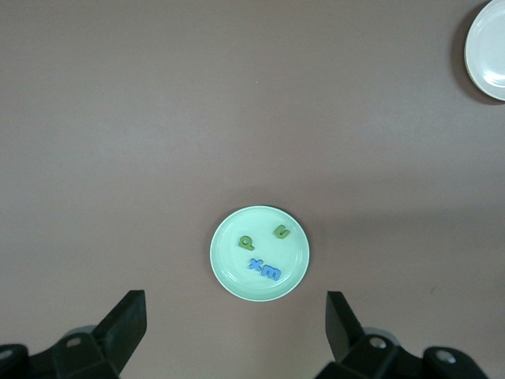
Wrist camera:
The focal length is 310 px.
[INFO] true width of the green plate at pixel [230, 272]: 20.0 centimeters.
